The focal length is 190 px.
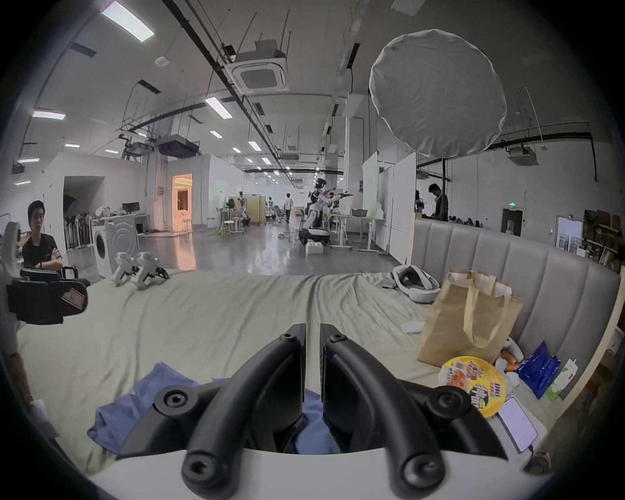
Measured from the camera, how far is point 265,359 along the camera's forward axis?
2.71 inches

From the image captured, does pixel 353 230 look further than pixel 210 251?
Yes

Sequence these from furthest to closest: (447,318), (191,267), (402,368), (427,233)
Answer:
(191,267)
(427,233)
(402,368)
(447,318)

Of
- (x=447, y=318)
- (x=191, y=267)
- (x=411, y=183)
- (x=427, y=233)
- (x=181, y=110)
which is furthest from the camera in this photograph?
(x=181, y=110)

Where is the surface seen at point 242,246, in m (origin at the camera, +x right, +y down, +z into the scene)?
(-1.615, -0.099, 4.073)

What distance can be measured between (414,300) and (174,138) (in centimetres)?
733.1

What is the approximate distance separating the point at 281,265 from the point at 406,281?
2264 millimetres

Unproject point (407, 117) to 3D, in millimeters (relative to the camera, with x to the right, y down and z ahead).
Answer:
(565, -796, 821)

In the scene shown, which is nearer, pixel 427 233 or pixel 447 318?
pixel 447 318

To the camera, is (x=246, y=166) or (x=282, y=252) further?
(x=246, y=166)

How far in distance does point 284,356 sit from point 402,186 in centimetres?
321.6

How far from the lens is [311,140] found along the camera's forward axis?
21.798ft

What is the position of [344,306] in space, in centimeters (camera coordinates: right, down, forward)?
(12.8, 22.1, 70.5)

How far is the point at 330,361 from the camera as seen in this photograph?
7.7 centimetres

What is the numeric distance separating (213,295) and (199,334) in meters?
0.279

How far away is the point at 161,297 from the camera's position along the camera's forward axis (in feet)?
2.066

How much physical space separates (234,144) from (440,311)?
8.323 m

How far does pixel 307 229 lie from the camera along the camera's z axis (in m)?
4.178

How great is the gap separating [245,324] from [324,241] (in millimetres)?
3543

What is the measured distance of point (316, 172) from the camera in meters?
6.590

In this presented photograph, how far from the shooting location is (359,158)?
5.404m

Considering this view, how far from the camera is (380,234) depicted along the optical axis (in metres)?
3.913

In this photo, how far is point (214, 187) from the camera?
20.230 feet
